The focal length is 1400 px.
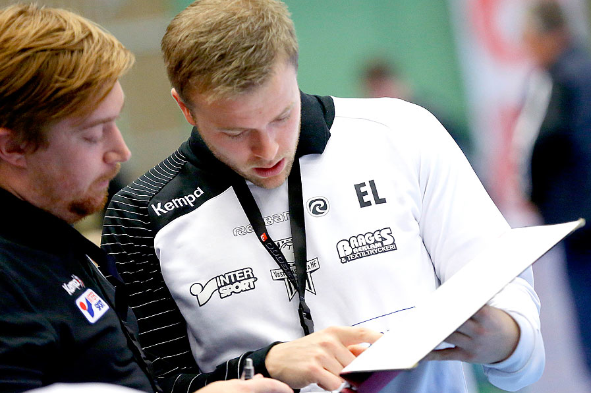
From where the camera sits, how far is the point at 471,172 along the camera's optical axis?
148 inches

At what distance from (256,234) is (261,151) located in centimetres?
22

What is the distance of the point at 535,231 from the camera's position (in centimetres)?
324

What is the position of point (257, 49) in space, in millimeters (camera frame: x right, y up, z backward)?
(-94, 365, -3478)

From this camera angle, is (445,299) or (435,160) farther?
(435,160)

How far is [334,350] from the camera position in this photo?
2955 mm

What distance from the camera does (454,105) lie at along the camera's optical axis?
49.4 ft

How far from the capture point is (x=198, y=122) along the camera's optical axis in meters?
3.69

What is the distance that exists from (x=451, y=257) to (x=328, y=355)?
2.42ft

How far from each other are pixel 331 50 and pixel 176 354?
1191 cm

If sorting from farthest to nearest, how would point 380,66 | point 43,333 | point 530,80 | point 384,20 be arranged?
point 384,20 > point 380,66 > point 530,80 > point 43,333

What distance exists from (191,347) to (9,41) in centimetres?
109

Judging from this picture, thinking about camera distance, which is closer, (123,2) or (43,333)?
(43,333)

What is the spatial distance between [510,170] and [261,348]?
10.0 metres

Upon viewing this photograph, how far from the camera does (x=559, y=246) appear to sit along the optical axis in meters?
9.04

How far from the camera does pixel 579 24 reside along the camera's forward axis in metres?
14.2

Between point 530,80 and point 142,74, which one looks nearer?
point 530,80

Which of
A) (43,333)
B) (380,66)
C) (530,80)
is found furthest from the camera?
(380,66)

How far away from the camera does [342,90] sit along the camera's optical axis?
50.1 ft

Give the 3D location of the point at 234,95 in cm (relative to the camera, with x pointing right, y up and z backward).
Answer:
(-15, 25, -347)

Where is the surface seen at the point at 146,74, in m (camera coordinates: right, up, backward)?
(-1.48, 1.21, -13.89)

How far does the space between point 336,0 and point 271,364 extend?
40.6 ft

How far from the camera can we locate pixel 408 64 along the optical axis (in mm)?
15312
